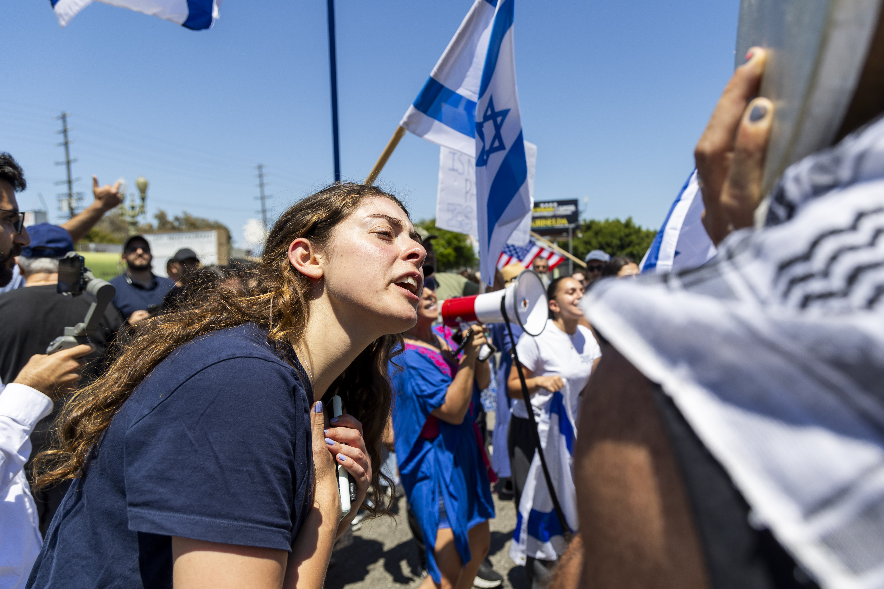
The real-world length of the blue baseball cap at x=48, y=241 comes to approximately 0.23 metres.
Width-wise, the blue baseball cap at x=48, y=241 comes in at 0.15 metres.
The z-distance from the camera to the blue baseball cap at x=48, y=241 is 2.91 metres.
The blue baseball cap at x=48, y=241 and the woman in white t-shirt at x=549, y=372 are 2.36 metres apart.
